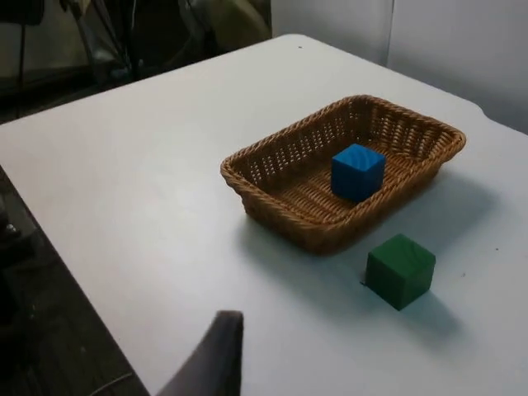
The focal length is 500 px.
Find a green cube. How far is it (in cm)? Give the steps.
Position in the image: (400, 269)
Opposite edges: (379, 296), (418, 245)
Span in pixels = √((418 − 379)² + (296 − 245)²) = 64 px
Physical span ≈ 6.7 cm
Depth = focal length × physical span / span in pixels = 500 × 6.7 / 64 = 52.3 cm
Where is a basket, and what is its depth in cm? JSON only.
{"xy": [272, 202], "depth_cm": 56.4}
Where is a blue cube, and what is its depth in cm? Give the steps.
Position in the image: (356, 171)
Opposite edges: (348, 199), (365, 146)
Span in pixels = √((365 − 348)² + (199 − 146)²) = 56 px
Physical span ≈ 7.1 cm
Depth = focal length × physical span / span in pixels = 500 × 7.1 / 56 = 63.4 cm
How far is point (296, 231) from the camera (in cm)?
56.8
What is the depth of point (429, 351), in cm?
48.6
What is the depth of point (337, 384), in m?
0.462
